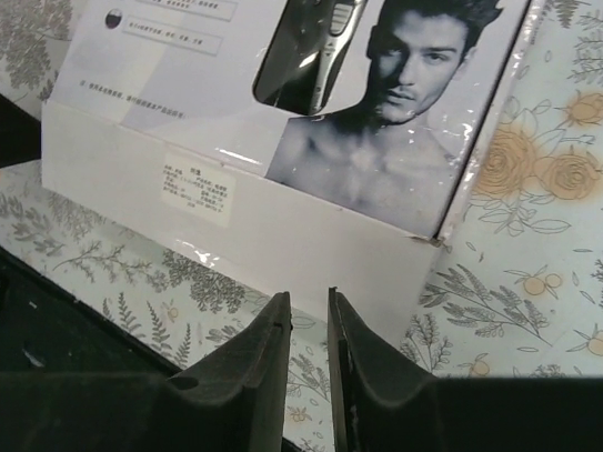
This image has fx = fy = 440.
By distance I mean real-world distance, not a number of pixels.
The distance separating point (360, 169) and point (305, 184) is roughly 0.029 meters.
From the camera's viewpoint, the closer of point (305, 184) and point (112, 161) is point (305, 184).
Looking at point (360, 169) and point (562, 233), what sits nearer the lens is point (360, 169).
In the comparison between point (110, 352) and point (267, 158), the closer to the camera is point (267, 158).
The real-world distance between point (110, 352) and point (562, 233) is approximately 0.361 meters.
